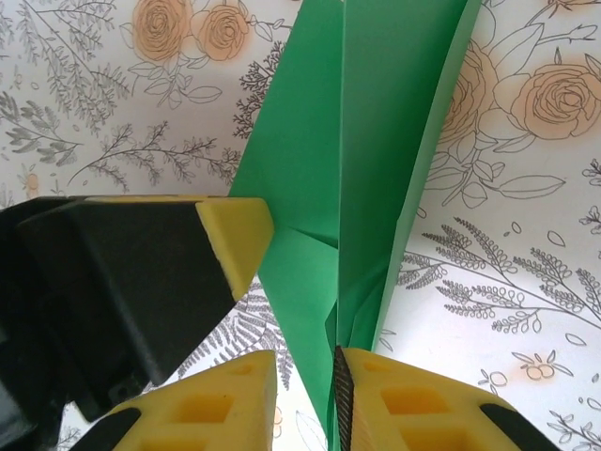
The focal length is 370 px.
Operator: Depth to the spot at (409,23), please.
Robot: 4.9 inches
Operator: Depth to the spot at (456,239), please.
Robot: 5.7 inches
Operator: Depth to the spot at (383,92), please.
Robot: 4.9 inches
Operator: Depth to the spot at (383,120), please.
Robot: 4.9 inches
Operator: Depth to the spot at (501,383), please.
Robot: 5.5 inches
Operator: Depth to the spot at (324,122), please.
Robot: 5.5 inches
